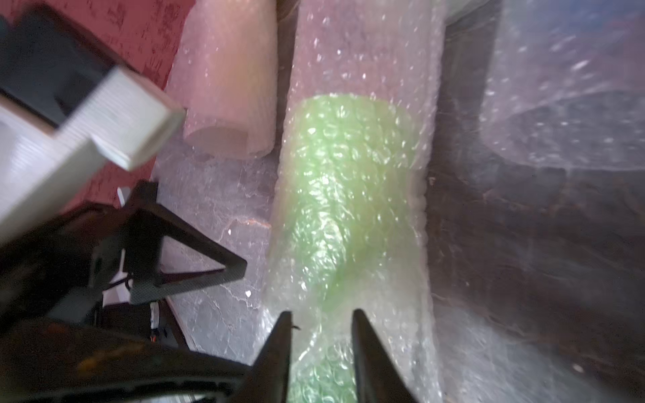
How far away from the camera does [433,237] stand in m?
0.156

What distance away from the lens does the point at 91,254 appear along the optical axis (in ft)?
0.332

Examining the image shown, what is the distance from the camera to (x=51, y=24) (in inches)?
2.78

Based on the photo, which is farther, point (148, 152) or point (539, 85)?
point (539, 85)

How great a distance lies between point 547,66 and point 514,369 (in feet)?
0.533

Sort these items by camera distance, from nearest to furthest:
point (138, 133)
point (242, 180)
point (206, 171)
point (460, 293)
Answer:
point (138, 133) < point (460, 293) < point (242, 180) < point (206, 171)

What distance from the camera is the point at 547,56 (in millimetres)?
135

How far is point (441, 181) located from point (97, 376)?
0.184m

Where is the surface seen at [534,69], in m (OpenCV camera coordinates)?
(0.132, -0.073, 0.137)

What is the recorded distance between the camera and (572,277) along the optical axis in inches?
4.58

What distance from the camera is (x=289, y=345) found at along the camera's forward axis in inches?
3.14

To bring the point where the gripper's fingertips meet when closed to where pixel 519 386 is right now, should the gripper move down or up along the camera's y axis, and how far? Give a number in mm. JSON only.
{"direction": "down", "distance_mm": 43}

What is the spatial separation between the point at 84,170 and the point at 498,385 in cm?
22.1

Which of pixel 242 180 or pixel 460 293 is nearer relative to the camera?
pixel 460 293

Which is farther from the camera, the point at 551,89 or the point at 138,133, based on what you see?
the point at 551,89

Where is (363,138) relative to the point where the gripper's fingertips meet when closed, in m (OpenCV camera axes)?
(0.024, -0.081, 0.027)

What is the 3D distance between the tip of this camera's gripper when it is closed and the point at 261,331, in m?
0.066

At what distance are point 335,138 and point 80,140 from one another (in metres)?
0.103

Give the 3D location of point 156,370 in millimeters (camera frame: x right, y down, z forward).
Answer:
(-52, 52, 73)

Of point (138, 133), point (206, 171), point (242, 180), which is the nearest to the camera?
point (138, 133)

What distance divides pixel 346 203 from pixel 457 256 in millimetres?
87

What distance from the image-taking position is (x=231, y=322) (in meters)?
0.265

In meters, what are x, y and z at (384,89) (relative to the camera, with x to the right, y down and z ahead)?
(0.037, -0.056, 0.126)

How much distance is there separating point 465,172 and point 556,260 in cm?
6.3

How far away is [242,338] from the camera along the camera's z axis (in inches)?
9.84

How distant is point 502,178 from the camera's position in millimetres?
139

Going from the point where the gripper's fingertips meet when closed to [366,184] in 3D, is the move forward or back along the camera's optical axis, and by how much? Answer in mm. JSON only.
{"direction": "forward", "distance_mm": 23}
